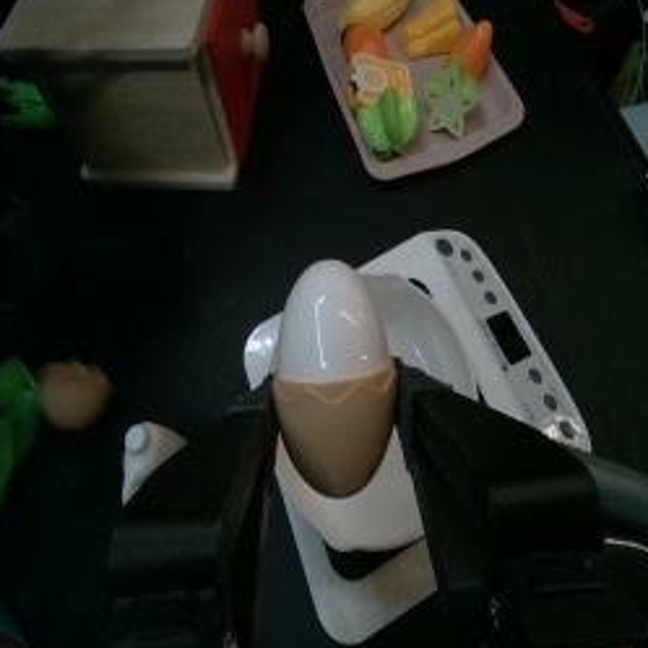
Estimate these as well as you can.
**Compare the spot at [89, 279] with the spot at [597, 378]: which one is closer to the camera?**
the spot at [597, 378]

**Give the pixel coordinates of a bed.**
I don't see a bed.

**Check whether the distance from the camera to the spot at [355, 615] is below 0.5 m.**
yes

**At which pixel can you see an egg, and how far away, in metres?**
[334, 339], 0.105 m

